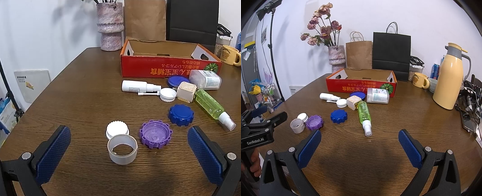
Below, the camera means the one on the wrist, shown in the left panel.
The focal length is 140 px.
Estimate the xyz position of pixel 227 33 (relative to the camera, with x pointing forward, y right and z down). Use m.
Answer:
(0.486, 0.540, -0.317)

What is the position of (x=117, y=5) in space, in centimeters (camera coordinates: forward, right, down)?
(51.4, -1.7, -40.4)

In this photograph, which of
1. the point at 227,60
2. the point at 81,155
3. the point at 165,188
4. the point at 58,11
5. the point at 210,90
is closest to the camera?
the point at 165,188

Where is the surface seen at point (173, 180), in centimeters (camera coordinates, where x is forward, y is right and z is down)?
(16.6, 7.5, 12.2)

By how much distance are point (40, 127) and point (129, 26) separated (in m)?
0.588

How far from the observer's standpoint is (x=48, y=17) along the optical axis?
0.662 m

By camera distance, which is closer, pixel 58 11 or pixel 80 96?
pixel 80 96

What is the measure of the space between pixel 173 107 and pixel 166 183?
158mm

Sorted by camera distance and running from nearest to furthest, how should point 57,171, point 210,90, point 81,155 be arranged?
1. point 57,171
2. point 81,155
3. point 210,90

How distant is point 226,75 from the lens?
41.3 centimetres

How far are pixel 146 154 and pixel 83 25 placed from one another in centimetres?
72.8

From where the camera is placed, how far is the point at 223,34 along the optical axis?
0.497m

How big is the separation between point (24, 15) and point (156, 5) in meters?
0.858

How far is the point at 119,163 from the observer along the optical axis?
7.63 inches

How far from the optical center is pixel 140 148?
21.9 centimetres

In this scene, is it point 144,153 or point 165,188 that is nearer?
point 165,188

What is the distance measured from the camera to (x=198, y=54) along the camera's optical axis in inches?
19.40

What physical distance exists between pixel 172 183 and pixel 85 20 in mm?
791

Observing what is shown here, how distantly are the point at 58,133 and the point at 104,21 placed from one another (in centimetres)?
58.2

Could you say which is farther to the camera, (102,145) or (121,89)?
(121,89)

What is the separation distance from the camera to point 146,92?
0.335 metres

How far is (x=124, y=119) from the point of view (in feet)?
0.908

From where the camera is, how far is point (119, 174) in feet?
0.599
